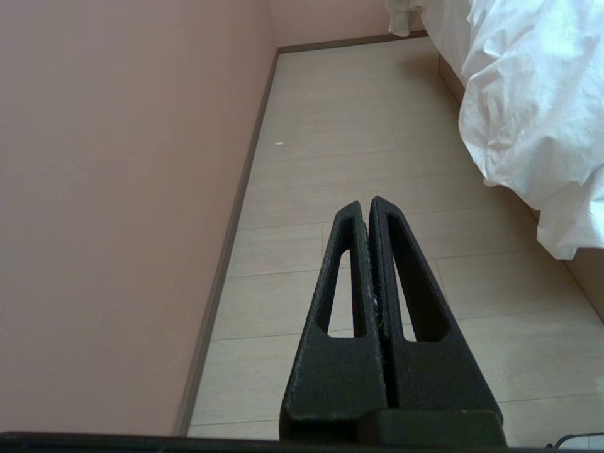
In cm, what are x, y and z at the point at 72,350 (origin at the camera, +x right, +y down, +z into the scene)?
(-29.2, 15.8, 53.3)

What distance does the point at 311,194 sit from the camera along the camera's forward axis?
4.446ft

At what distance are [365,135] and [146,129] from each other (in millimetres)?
999

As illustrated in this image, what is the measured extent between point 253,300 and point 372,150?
76.5 centimetres

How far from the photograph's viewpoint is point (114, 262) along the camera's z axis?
64.2 cm

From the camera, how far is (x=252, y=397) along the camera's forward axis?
836 mm

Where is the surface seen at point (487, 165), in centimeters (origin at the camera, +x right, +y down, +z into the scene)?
(27.7, -9.0, 58.3)

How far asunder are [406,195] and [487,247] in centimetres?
31.7

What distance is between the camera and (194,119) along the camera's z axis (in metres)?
1.038

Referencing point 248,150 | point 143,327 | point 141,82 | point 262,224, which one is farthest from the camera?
point 248,150

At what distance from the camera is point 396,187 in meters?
1.311

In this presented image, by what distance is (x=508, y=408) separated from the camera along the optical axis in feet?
2.369

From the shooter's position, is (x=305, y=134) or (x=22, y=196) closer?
(x=22, y=196)

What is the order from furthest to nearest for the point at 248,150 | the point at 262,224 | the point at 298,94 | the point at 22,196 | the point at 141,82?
1. the point at 298,94
2. the point at 248,150
3. the point at 262,224
4. the point at 141,82
5. the point at 22,196

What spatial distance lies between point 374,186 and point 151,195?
0.764 m

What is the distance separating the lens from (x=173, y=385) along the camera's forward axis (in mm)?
788

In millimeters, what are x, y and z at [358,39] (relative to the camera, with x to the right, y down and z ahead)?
(363, -1166, 2517)

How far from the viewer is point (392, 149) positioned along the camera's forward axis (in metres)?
1.491

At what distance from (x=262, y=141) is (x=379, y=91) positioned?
641mm

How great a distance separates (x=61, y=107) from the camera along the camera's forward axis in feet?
1.842

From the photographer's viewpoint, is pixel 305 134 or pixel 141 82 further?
pixel 305 134

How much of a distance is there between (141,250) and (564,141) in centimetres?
66.8

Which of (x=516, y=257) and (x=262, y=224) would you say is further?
(x=262, y=224)
